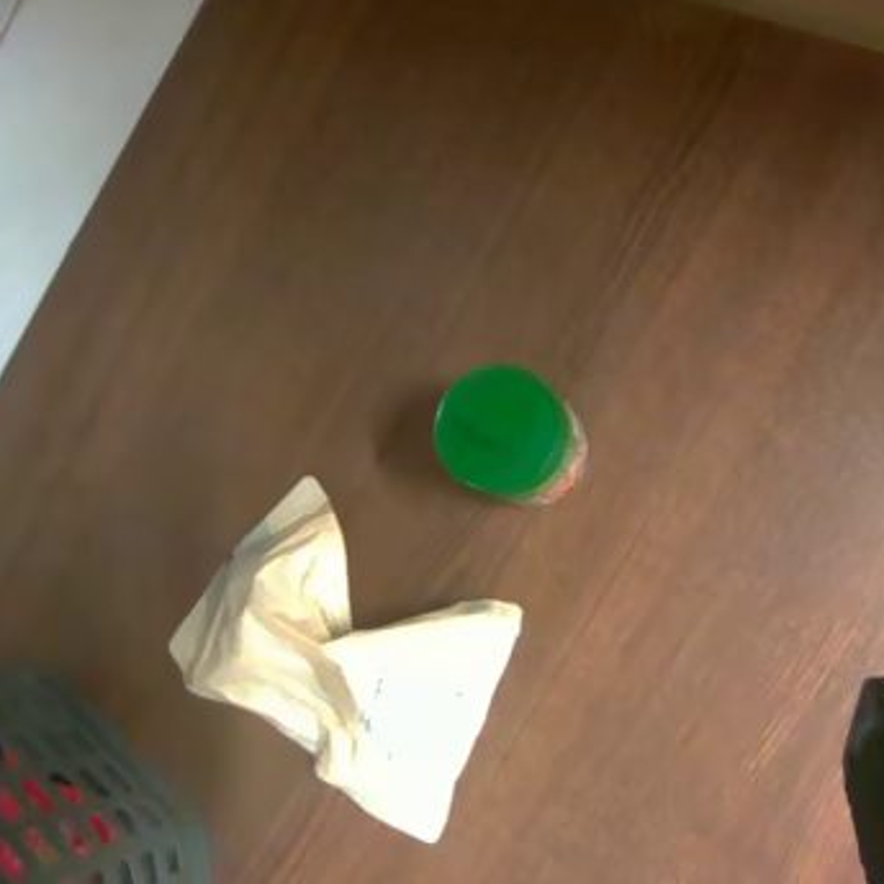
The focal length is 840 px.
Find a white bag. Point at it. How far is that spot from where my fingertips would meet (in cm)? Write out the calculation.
Where the fingertips would meet: pixel (420, 725), depth: about 9.5 cm
White bag: pixel (373, 695), depth: about 45.5 cm
Forward = object depth - fingertip depth = 45.5 - 9.5 = 36.0 cm
Right of the fingertips: about -2.6 cm
Down from the fingertips: about 11.6 cm
Straight-line distance = sqrt(forward^2 + right^2 + down^2) = sqrt(36.0^2 + (-2.6)^2 + 11.6^2) = 37.9 cm
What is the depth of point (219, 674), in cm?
51.3
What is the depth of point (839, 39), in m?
0.480
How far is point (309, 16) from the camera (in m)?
0.627
